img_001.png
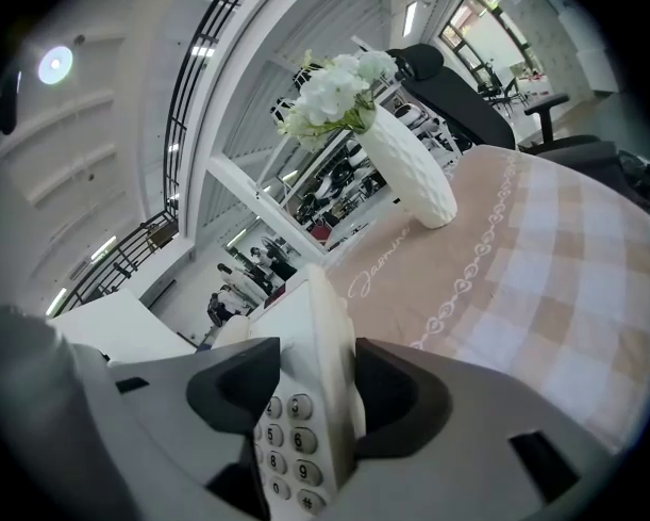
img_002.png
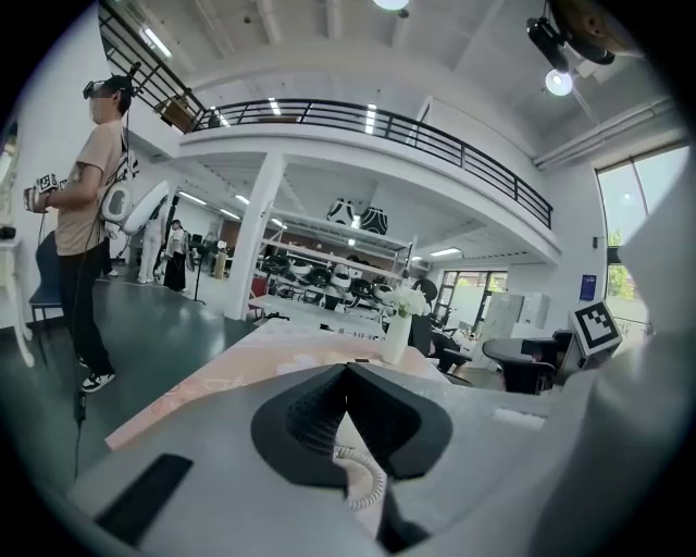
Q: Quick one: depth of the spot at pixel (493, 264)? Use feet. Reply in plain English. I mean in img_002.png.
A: 11.8 feet, roughly.
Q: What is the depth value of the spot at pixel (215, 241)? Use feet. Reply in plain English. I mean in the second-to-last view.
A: Maybe 14.6 feet.
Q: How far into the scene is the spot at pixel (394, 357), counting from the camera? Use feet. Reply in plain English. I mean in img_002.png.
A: Somewhere near 1.8 feet.
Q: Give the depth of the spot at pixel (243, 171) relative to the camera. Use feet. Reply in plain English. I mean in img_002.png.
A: 9.4 feet from the camera.
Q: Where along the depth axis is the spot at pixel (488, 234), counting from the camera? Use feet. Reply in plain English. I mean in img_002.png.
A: The spot at pixel (488, 234) sits about 8.8 feet away.
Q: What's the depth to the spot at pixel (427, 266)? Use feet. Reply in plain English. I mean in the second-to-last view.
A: 0.6 feet, roughly.
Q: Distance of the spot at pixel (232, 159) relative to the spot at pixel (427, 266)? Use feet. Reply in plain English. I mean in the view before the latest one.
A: Close to 11.8 feet.
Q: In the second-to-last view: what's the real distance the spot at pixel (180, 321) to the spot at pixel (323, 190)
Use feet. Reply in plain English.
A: ~15.4 feet
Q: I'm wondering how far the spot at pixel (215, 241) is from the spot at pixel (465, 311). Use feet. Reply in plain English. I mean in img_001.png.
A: Straight line: 18.6 feet.
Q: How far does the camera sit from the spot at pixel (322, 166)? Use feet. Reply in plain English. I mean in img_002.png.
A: Depth: 6.6 feet.
